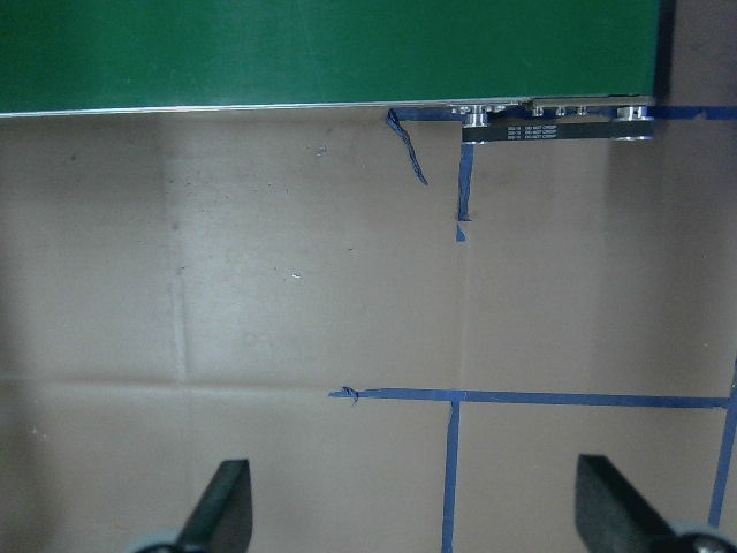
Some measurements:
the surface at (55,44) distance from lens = 14.1 in.
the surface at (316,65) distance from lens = 13.8 in.
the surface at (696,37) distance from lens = 15.5 in.
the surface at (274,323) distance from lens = 18.4 in.
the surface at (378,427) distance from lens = 18.9 in.
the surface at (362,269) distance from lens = 17.7 in.
